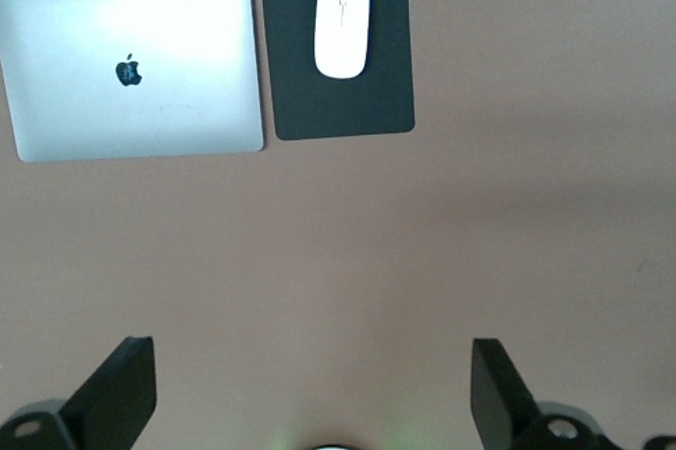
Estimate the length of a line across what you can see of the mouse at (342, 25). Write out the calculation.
Physical size ~ 5.7 cm
Endpoints: (316, 24), (367, 27)
Apparent size = sqrt((367 - 316)**2 + (27 - 24)**2) = 51 px
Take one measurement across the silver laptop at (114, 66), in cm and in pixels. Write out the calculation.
Physical size ~ 30.2 cm
Endpoints: (4, 75), (254, 56)
Apparent size = sqrt((254 - 4)**2 + (75 - 56)**2) = 251 px
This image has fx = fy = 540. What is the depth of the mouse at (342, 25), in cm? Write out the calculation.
Depth = focal length * physical size / apparent size = 540 * 5.7 / 51 = 60.4 cm
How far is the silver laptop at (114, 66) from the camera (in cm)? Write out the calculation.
Depth = focal length * physical size / apparent size = 540 * 30.2 / 251 = 65.0 cm
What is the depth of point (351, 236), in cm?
66.3
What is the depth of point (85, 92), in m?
0.633
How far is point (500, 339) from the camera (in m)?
0.683
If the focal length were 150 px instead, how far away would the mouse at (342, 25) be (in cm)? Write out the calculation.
Depth = focal length * physical size / apparent size = 150 * 5.7 / 51 = 16.8 cm
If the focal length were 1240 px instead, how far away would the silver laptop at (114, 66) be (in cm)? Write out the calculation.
Depth = focal length * physical size / apparent size = 1240 * 30.2 / 251 = 149.2 cm
